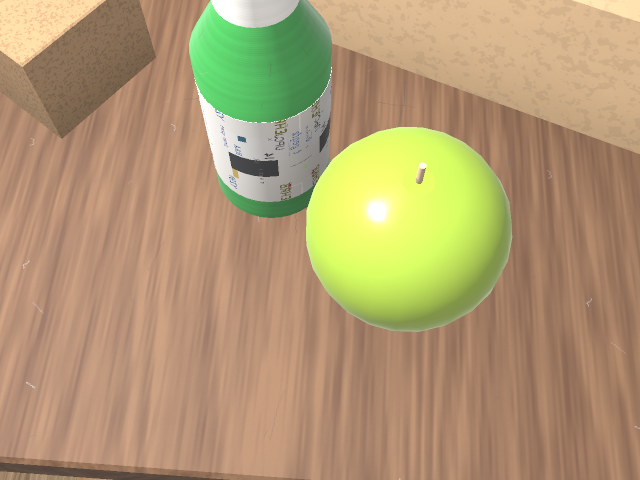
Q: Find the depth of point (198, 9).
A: 0.389 meters, roughly.
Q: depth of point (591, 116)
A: About 0.343 meters from the camera.
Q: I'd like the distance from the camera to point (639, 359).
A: Point (639, 359) sits about 0.305 meters away.
